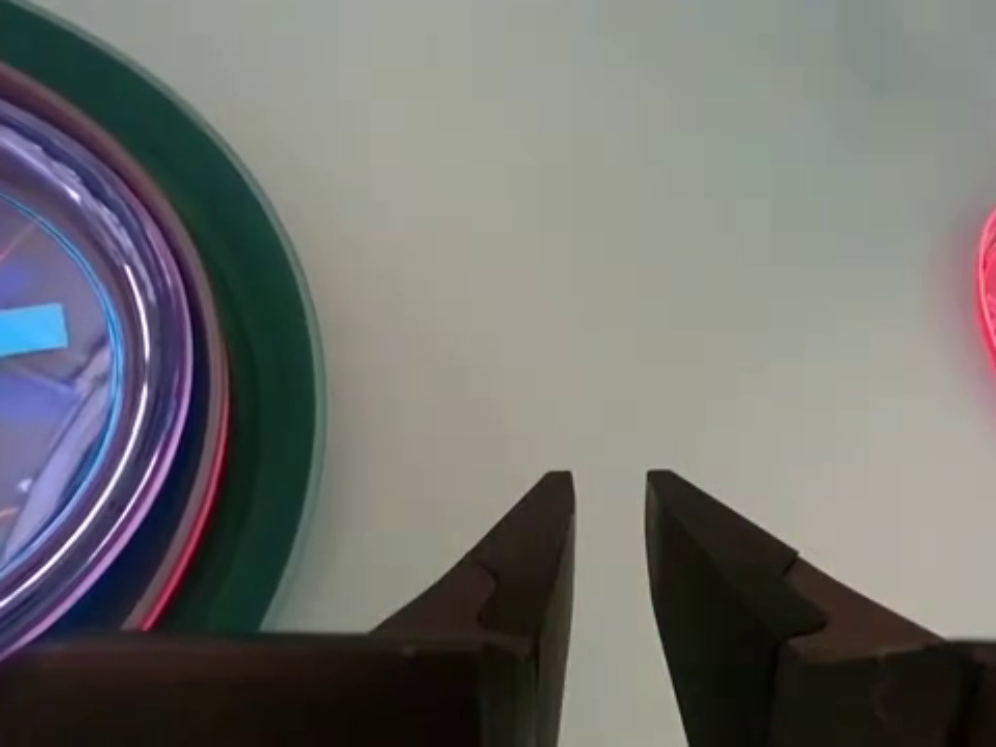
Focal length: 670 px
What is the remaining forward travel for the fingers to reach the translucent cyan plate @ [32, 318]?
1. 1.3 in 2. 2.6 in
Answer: 2
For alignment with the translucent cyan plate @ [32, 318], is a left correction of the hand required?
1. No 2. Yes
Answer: 2
